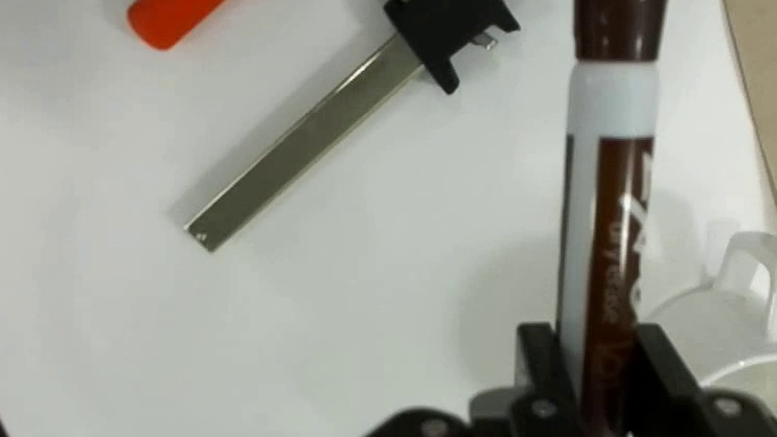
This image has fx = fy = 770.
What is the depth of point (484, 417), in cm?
13.4
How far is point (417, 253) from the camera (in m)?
0.359
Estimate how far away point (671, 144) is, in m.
0.338
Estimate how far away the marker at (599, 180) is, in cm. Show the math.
Actual span ≈ 1.5 cm
Endpoints: (565, 177), (649, 186)
Span in pixels = √((649 − 565)² + (186 − 177)²) = 84 px
Distance = focal length × actual span / span in pixels = 770 × 1.5 / 84 = 13.8 cm
